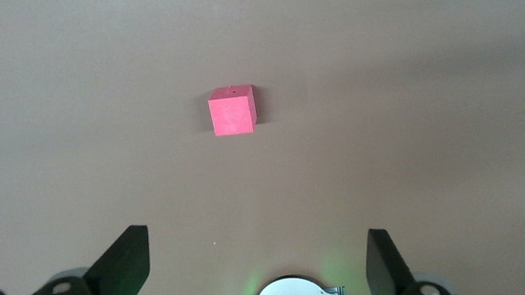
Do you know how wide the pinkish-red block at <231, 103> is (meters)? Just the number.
0.066
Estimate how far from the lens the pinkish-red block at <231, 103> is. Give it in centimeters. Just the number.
55.0
